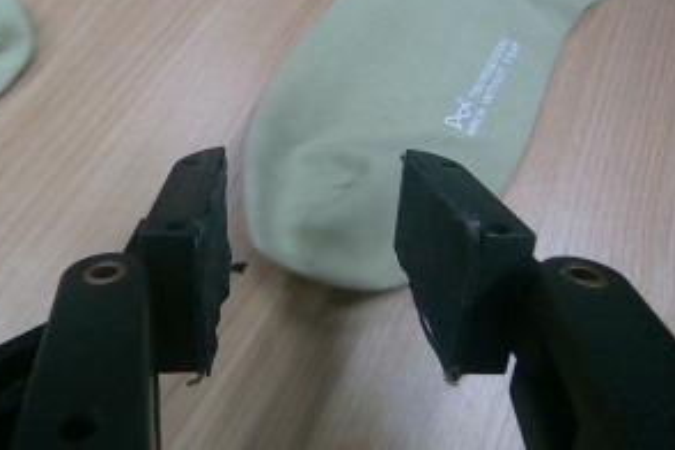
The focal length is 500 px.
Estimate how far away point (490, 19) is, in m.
0.176
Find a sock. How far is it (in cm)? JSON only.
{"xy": [416, 72], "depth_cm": 16.5}
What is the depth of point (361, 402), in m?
0.121
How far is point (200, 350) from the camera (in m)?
0.076
